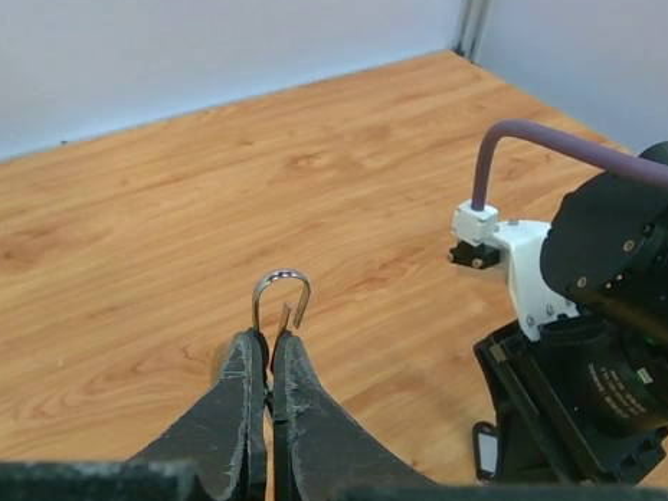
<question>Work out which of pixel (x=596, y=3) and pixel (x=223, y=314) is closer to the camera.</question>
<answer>The nearer one is pixel (x=223, y=314).</answer>
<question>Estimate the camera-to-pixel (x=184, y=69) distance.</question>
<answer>Close to 73.3 cm.</answer>
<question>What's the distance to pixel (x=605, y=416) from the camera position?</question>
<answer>The camera is 30.9 cm from pixel (x=605, y=416).</answer>
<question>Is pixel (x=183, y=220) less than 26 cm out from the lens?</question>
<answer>No.</answer>
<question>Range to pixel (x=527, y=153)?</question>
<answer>About 74.8 cm.</answer>
